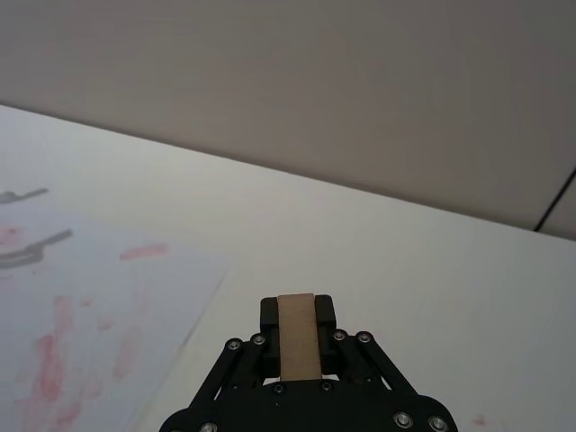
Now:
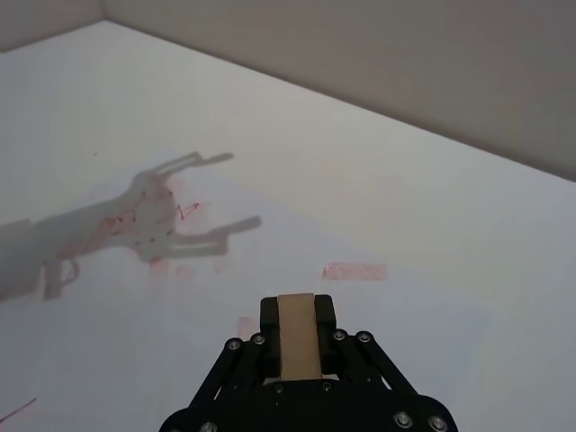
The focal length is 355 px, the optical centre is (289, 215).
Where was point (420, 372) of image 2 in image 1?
[190, 287]
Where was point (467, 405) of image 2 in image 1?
[218, 297]
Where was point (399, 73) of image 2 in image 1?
[172, 103]
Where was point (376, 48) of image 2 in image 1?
[151, 86]
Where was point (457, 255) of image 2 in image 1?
[217, 216]
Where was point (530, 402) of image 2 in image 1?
[255, 286]
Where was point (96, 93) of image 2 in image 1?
out of view
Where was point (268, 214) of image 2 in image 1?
[77, 216]
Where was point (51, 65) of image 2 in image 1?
out of view
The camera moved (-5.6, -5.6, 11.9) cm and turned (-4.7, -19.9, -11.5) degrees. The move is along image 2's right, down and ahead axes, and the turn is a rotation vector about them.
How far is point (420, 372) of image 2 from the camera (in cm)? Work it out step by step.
Same point in image 1: (190, 287)
Lens distortion: small
Corrected for the turn = (190, 287) rotated by (4.7, 19.9, 11.5) degrees = (307, 247)
Shift in y = 247 − 372 = -125 px
Pixels from centre = 247 − 215 = 32 px
Depth = (focal length × move down − pixels from centre × move ahead) ÷ shift = (355 × (-5.6) − 32 × 11.9) ÷ (-125) = (-1988 − 380.8) ÷ (-125) = -2368.8 ÷ (-125) = 19.0 cm
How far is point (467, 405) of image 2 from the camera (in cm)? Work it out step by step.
Same point in image 1: (218, 297)
Lens distortion: small
Corrected for the turn = (218, 297) rotated by (4.7, 19.9, 11.5) degrees = (330, 263)
Shift in y = 263 − 405 = -142 px
Pixels from centre = 263 − 215 = 48 px
Depth = (focal length × move down − pixels from centre × move ahead) ÷ shift = (355 × (-5.6) − 48 × 11.9) ÷ (-142) = (-1988 − 571.2) ÷ (-142) = -2559.2 ÷ (-142) = 18.0 cm
